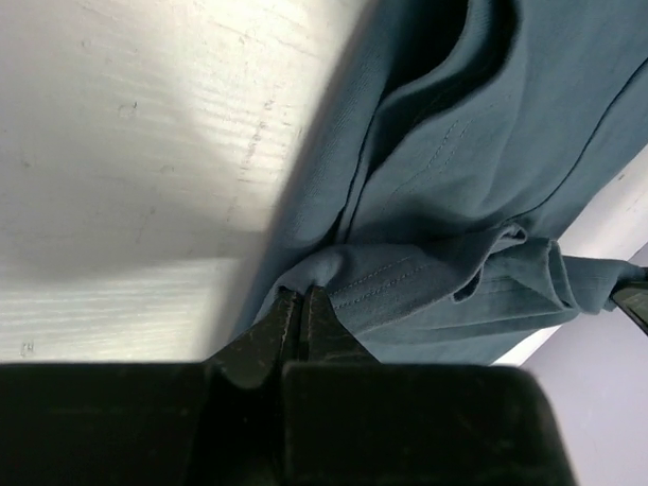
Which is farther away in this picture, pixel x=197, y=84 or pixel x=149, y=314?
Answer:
pixel x=149, y=314
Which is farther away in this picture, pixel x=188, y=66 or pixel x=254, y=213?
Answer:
pixel x=254, y=213
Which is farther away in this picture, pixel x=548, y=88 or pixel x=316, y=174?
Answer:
pixel x=548, y=88
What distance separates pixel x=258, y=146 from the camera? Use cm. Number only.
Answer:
12.2
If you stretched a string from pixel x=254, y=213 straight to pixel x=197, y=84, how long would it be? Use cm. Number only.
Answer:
4.9
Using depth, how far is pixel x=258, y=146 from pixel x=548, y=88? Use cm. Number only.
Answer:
12.0
